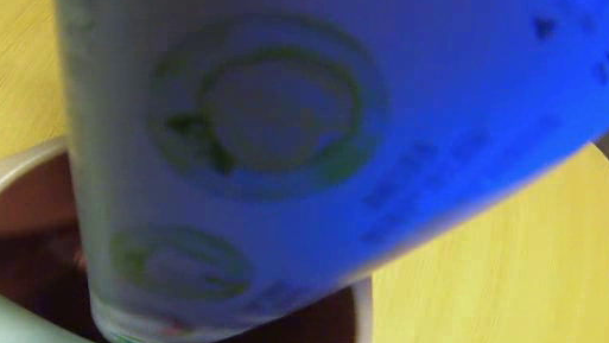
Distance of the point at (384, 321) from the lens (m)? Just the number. 0.220
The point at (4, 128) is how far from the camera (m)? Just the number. 0.175
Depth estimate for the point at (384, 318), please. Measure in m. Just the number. 0.220
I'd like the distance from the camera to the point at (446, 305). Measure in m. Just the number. 0.243
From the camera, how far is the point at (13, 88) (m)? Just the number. 0.187
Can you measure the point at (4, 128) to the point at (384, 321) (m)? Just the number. 0.272
